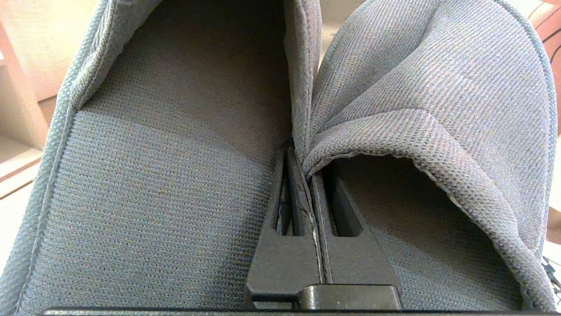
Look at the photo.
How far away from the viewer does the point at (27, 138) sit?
around 98.3 centimetres
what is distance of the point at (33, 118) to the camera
around 92.0 centimetres
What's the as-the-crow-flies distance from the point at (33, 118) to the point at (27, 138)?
around 11.7 centimetres
